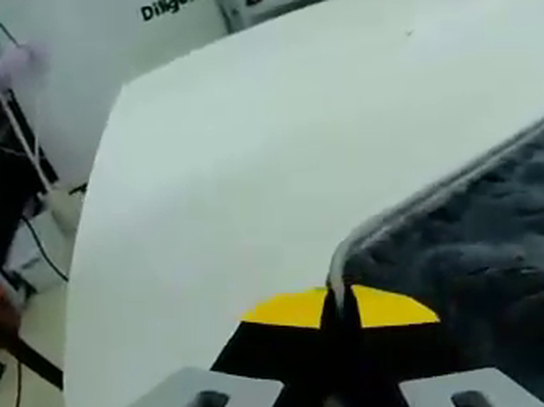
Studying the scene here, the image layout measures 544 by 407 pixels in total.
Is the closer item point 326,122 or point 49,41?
point 326,122

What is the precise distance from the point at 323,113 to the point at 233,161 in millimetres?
98

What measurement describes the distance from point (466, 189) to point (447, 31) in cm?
36.5

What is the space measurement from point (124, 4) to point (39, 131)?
109.9cm

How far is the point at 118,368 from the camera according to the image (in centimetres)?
17.3

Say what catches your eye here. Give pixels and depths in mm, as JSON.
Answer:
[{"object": "white table", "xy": [298, 121], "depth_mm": 324}]

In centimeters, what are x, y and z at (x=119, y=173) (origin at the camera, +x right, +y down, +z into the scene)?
(-18.2, -2.8, 38.4)

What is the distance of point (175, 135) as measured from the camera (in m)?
0.408

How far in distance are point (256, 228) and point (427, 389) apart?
0.168 m

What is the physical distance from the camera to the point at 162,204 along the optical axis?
29.4 centimetres

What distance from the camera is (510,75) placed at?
10.02 inches

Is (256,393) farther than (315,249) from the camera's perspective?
No

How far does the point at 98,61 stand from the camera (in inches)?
83.32

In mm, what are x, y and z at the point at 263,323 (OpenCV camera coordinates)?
(-4, 37, 101)

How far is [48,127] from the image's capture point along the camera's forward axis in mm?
2118

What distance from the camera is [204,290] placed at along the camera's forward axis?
0.659 ft

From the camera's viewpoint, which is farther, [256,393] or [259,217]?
[259,217]

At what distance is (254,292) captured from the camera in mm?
187
